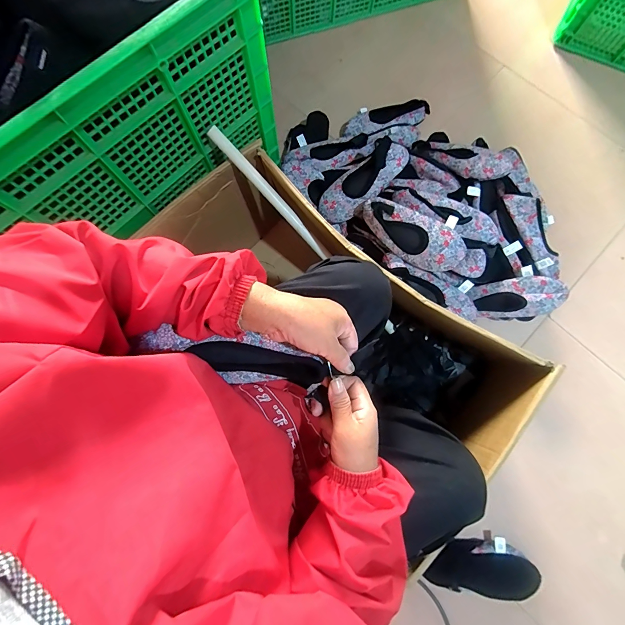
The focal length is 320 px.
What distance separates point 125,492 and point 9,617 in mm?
70

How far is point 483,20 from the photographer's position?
41.81 inches

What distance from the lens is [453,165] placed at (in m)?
0.817

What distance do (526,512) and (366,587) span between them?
0.708 metres

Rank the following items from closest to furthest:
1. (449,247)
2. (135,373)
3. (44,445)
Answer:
(44,445) → (135,373) → (449,247)

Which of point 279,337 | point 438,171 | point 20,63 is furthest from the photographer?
point 438,171

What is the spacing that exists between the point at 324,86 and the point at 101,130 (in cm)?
75.6

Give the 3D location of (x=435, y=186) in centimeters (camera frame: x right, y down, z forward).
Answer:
(31.0, -31.7, 80.8)

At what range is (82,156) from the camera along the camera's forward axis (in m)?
0.491

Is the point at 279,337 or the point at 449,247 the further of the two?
the point at 449,247

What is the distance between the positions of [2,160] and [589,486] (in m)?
1.303

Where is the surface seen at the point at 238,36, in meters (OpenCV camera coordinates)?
(-0.123, -0.456, 0.530)

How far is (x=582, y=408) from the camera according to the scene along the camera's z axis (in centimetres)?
82.8

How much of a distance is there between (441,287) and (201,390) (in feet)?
2.033

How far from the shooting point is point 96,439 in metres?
0.213

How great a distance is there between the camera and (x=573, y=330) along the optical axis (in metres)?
0.870

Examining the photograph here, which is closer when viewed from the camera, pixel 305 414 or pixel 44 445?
pixel 44 445

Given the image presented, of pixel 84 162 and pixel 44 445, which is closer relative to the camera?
pixel 44 445

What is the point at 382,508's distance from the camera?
1.096 feet

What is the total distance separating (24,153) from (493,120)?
1.204 m

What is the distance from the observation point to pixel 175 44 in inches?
18.76

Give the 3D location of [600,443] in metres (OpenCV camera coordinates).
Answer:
(0.718, 0.327, 0.800)

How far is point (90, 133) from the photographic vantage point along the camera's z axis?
47.9cm
